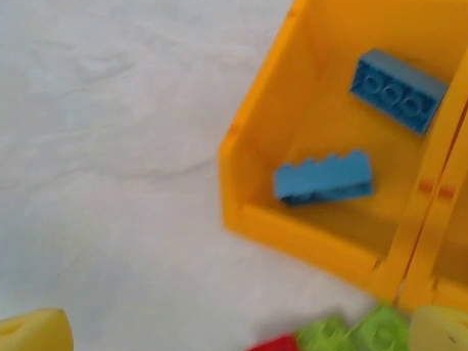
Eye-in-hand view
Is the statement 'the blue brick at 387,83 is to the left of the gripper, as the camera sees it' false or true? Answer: false
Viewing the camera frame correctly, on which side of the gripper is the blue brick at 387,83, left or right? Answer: right
